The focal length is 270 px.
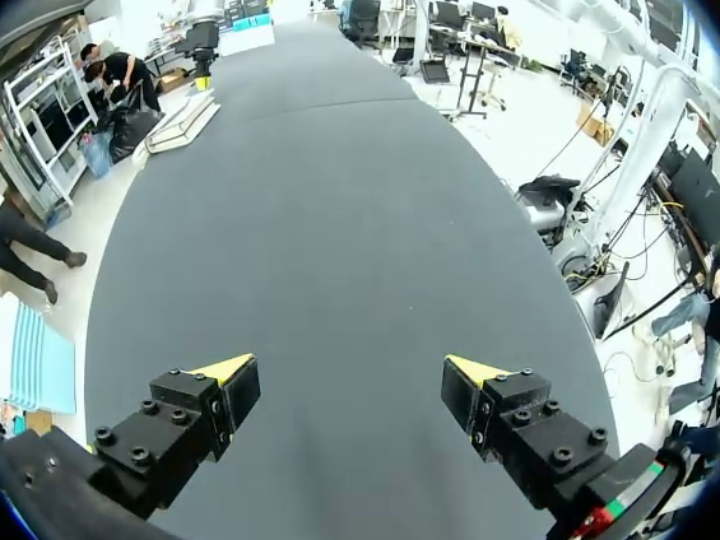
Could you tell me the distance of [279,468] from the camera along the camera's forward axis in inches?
7.58

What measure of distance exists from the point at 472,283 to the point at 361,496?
10.00 inches

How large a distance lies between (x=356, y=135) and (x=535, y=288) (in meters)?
0.385

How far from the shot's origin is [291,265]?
0.304 metres

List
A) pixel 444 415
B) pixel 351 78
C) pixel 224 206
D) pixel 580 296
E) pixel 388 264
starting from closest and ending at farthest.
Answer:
pixel 444 415 → pixel 388 264 → pixel 224 206 → pixel 351 78 → pixel 580 296

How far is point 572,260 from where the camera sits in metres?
0.910

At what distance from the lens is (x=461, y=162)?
1.344ft

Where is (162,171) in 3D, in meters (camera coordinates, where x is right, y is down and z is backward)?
(-0.407, -0.205, -0.422)

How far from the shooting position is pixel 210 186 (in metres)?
0.383

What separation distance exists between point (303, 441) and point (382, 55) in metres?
4.378

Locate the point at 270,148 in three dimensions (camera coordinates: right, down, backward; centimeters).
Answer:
(-15.8, -21.9, -43.1)

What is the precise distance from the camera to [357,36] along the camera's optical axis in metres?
3.002

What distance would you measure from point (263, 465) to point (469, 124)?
2.507 metres

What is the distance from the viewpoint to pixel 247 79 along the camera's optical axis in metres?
0.679

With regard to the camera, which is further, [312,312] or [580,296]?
[580,296]

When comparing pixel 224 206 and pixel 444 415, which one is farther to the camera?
pixel 224 206

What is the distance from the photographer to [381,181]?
37.8 centimetres

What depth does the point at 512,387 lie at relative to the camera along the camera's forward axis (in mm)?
67

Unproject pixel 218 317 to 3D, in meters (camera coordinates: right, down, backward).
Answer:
(-0.157, 0.054, -0.269)

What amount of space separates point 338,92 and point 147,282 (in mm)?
586

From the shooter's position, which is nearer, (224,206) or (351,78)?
(224,206)

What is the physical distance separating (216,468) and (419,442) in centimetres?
20.1

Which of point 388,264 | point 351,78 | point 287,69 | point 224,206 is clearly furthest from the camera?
point 287,69
